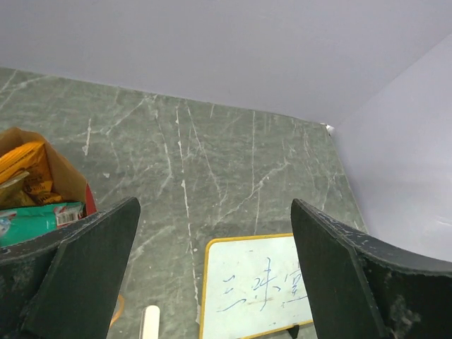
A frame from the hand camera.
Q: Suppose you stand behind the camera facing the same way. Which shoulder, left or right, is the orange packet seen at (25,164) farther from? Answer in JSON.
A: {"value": "right"}
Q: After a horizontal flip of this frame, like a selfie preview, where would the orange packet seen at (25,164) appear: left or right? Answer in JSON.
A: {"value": "right"}
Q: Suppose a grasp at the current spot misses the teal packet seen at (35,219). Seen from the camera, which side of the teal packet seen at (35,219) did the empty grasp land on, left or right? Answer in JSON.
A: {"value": "right"}
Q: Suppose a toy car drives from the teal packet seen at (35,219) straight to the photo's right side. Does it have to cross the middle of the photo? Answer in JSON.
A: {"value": "yes"}
